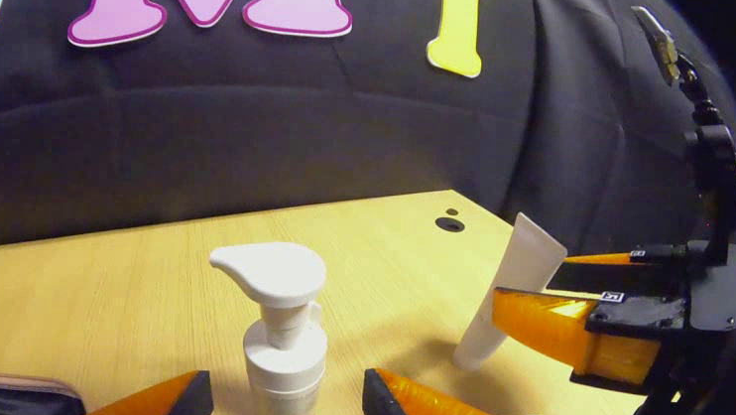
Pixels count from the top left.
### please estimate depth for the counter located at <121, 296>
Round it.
around 0.29 metres

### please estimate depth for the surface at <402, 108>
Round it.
around 0.55 metres

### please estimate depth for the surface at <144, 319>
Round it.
around 0.27 metres

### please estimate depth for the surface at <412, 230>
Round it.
around 0.54 metres

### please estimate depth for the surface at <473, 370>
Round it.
around 0.29 metres

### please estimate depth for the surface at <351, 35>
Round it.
around 0.43 metres

